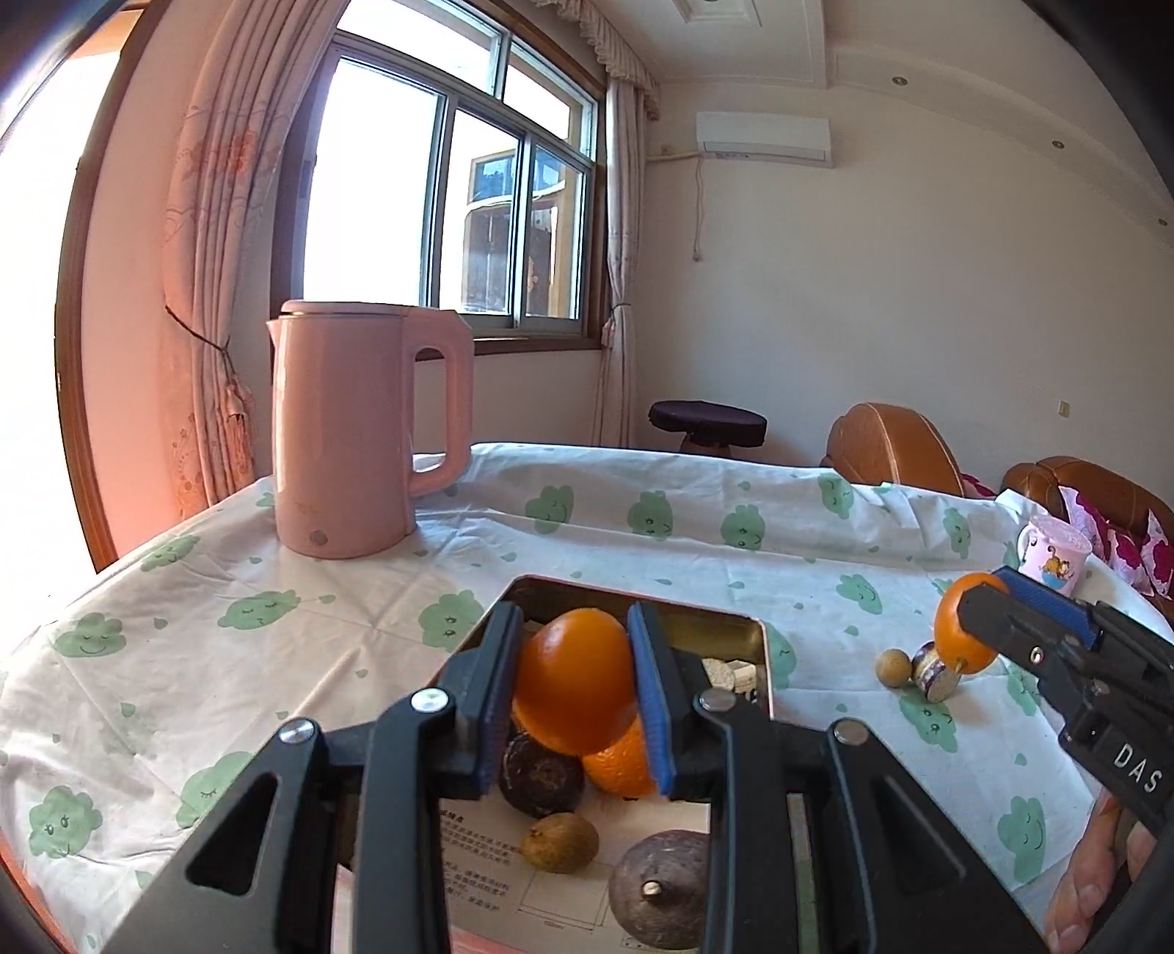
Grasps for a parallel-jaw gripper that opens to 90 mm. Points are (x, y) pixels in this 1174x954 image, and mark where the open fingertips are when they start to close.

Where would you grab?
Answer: [[495, 842], [624, 854]]

